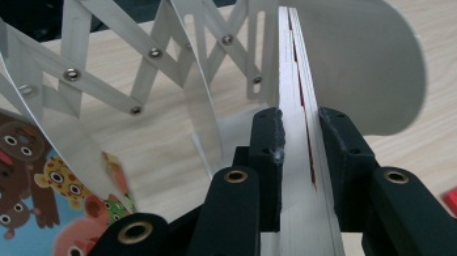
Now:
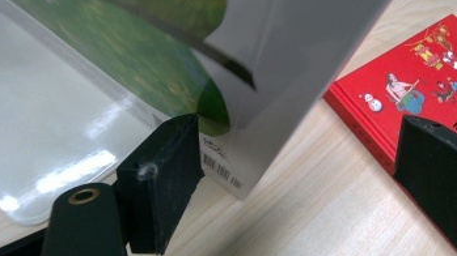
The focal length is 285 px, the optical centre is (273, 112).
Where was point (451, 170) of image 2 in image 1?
on the gripper
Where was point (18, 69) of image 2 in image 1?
hidden
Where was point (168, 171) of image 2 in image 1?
on the gripper
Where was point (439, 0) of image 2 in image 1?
out of view
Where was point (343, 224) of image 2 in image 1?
out of view
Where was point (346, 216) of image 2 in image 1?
out of view
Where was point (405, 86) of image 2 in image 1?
out of view
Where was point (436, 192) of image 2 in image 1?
on the gripper
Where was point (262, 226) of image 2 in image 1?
out of view
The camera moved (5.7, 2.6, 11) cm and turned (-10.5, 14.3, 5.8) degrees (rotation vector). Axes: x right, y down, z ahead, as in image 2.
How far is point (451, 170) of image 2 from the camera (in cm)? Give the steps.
Same point in image 1: it moves with the camera, so can't triangulate
Estimated depth ~ 7.4 cm
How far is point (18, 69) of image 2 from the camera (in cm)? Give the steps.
Same point in image 1: hidden, so can't triangulate
Estimated depth ~ 14.7 cm
